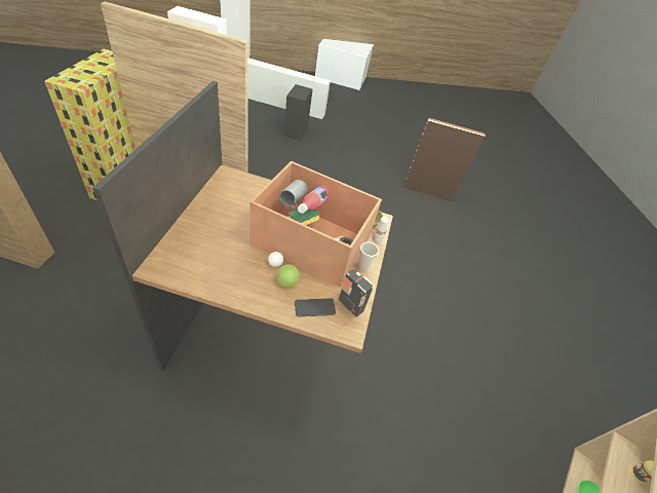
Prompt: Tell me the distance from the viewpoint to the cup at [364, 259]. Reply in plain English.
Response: The camera is 5 feet from the cup at [364, 259].

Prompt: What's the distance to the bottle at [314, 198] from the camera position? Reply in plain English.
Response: Depth: 5 feet.

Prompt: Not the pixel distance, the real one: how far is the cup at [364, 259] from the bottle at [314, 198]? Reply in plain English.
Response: It comes to 1 foot.

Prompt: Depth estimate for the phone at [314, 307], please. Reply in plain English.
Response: 5 feet, roughly.

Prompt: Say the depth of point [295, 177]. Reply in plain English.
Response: Maybe 5 feet.

